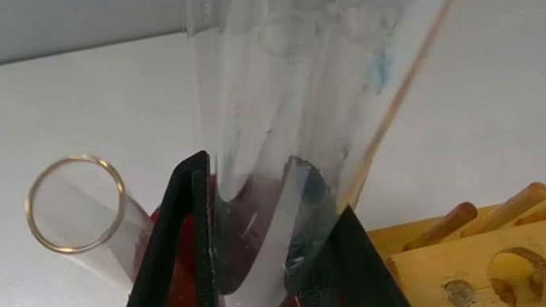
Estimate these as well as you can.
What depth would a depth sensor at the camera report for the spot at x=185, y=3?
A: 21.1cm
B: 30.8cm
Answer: B
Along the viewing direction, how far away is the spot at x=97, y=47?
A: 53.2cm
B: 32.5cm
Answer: B
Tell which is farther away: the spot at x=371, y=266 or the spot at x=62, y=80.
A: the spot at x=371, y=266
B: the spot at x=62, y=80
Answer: B
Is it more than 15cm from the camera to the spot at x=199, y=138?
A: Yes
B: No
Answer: A
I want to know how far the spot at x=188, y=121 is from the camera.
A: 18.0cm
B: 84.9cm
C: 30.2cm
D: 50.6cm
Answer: C
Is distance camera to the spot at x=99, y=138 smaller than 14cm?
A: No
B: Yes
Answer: A
